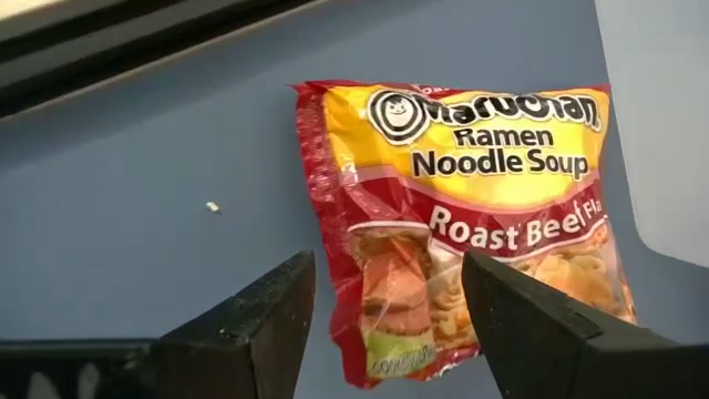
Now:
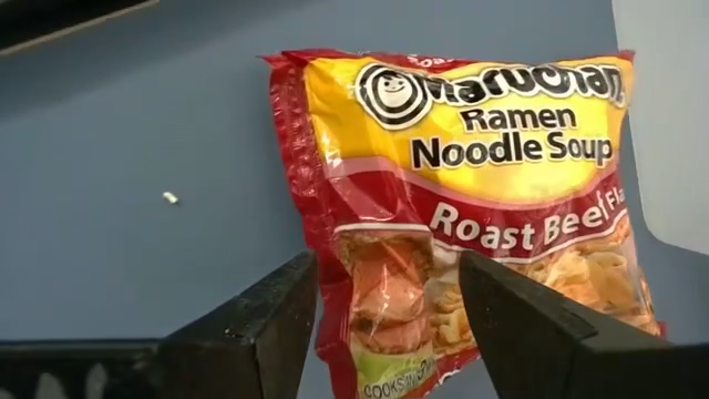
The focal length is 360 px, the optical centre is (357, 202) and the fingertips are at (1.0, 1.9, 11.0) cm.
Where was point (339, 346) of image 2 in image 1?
[351, 331]
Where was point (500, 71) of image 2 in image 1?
[488, 98]
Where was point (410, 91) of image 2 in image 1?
[411, 113]
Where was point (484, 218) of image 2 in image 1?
[474, 221]
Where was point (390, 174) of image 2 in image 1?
[395, 180]
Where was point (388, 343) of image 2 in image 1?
[394, 325]
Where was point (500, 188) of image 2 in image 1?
[487, 195]
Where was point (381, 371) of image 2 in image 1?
[388, 350]
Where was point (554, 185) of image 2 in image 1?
[534, 194]
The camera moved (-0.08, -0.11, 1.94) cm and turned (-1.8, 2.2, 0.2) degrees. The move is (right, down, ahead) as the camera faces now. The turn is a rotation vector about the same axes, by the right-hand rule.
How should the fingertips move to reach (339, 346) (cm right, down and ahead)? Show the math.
Same point in image 1: (351, 331)
Lens distortion: small
With the camera's turn undone = (351, 331) rotated by (1.8, -2.2, -0.2) degrees = (338, 319)
Shift in y = 319 − 346 = -27 px
Pixels from centre = 319 − 202 = 117 px
Depth = (focal length × move down − pixels from centre × move ahead) / shift = (360 × (-0.11) − 117 × 1.94) / (-27) = (-39.6 − 226.98) / (-27) = -266.58 / (-27) = 9.9 cm
Right of the camera = (x − centre x) × depth / focal length = (339 − 357) × 9.9 / 360 = -0.5 cm
Down from the camera = (y − centre y) × depth / focal length = (346 − 202) × 9.9 / 360 = 4.0 cm
Offset = (right, down, depth) − fingertips = (-0.5, 4.0, 9.9) − (1.0, 1.9, 11.0) = (-1.5, 2.1, -1.1) cm
Between the fingers? maybe
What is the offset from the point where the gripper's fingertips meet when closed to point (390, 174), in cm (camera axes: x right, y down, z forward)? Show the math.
Same point in image 1: (395, 180)
Lens distortion: small
With the camera's turn undone = (395, 180) rotated by (1.8, -2.2, -0.2) degrees = (381, 169)
Shift in x = 381 − 390 = -9 px, too small to triangulate
Depth ≈ 9.9 cm
Right of the camera = (x − centre x) × depth / focal length = (390 − 357) × 9.9 / 360 = 0.9 cm
Down from the camera = (y − centre y) × depth / focal length = (174 − 202) × 9.9 / 360 = -0.8 cm
Offset = (right, down, depth) − fingertips = (0.9, -0.8, 9.9) − (1.0, 1.9, 11.0) = (-0.1, -2.7, -1.1) cm
Between the fingers? no
